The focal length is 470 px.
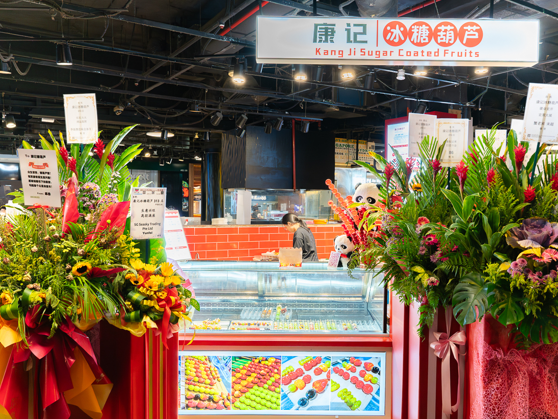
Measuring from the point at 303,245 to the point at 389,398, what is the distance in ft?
9.17

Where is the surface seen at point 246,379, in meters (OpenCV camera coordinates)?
(-0.22, 1.16, 3.15)

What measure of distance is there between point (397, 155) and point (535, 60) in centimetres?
145

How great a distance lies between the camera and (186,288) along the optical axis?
2343 millimetres

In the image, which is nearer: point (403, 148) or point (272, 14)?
point (272, 14)

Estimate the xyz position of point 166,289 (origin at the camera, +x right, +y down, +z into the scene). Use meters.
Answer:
(-0.49, 0.35, 2.02)

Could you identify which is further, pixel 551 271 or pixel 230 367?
pixel 230 367

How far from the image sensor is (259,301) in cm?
356

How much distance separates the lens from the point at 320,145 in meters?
12.6

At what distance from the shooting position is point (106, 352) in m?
2.11

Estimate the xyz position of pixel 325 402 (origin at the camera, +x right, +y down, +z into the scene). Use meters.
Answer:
(0.32, 1.32, 3.13)

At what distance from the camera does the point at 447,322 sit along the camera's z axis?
87.7 inches

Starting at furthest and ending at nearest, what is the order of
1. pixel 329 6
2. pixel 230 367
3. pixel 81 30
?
pixel 81 30 > pixel 329 6 > pixel 230 367

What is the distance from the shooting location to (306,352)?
314 cm

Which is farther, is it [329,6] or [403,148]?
[403,148]

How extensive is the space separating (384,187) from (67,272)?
5.74 feet

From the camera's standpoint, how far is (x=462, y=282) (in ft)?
6.53

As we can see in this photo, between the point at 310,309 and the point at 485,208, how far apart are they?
180 cm

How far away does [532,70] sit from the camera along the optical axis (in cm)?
872

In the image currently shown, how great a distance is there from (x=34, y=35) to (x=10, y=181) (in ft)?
54.0

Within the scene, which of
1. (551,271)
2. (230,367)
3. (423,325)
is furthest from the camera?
(230,367)

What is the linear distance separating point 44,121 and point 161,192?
1107cm

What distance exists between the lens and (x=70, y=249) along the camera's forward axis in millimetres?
1938
